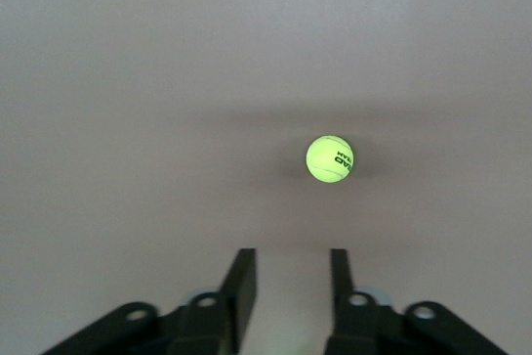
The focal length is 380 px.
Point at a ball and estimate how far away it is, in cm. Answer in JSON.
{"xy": [330, 158], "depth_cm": 47.3}
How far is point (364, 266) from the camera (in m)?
0.58
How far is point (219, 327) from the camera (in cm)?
10.6
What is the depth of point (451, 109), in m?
0.51
